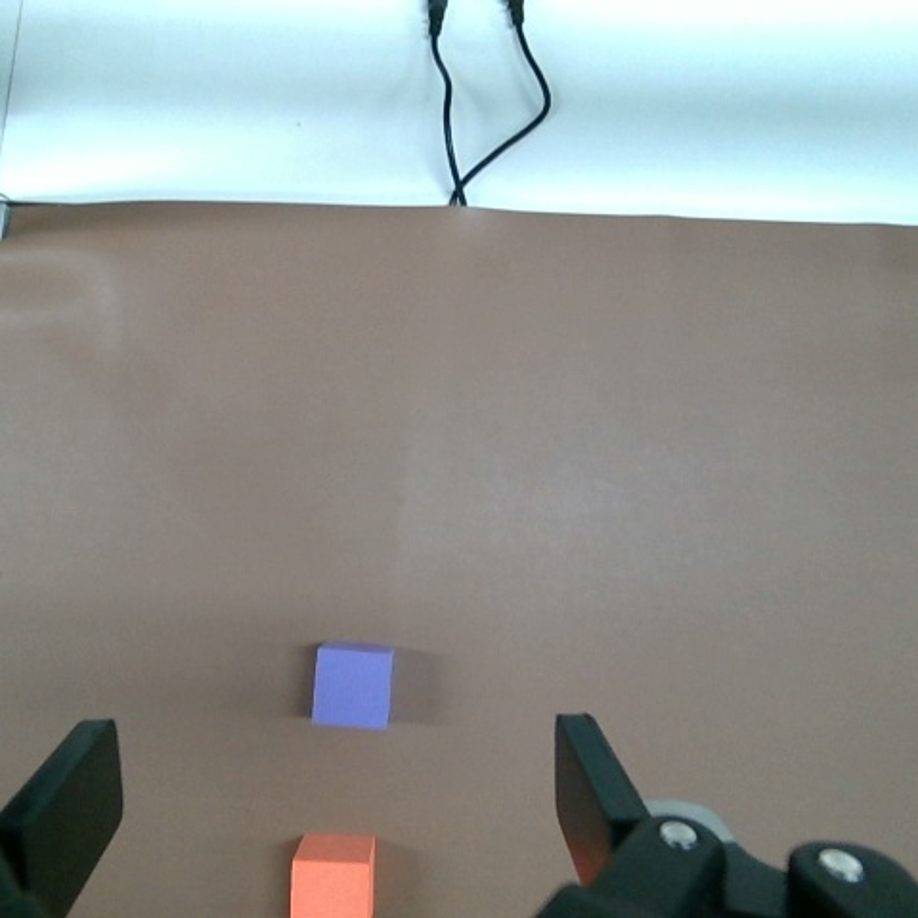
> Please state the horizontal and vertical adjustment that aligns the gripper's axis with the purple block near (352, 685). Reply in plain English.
The alignment correction needed for the purple block near (352, 685) in gripper coordinates is 0.013 metres left and 0.168 metres down.
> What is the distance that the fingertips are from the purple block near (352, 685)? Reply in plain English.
From the end effector fingertips to the purple block near (352, 685) it is 0.445 metres.
